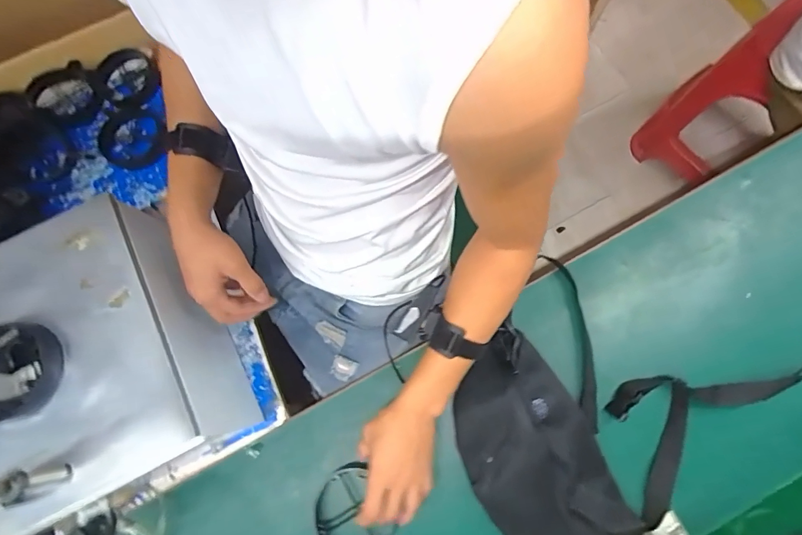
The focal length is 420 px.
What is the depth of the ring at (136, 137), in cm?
69.3
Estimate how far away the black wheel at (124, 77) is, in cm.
70.4
